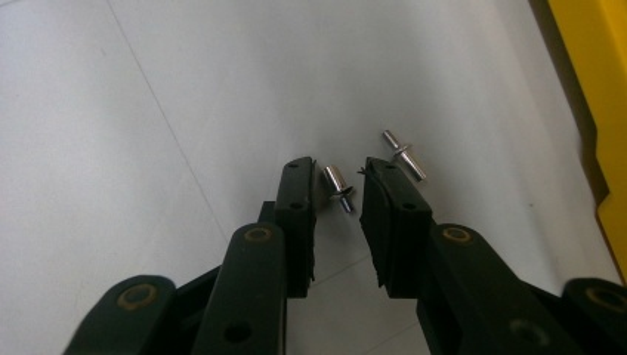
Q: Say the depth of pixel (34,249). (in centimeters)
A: 9.9 cm
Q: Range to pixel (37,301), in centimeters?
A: 9.9 cm
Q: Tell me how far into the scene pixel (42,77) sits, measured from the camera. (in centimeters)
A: 9.9 cm
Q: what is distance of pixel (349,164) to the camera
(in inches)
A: 4.5 in
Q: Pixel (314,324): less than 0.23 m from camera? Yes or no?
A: yes
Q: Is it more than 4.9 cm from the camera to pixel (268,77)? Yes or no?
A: yes
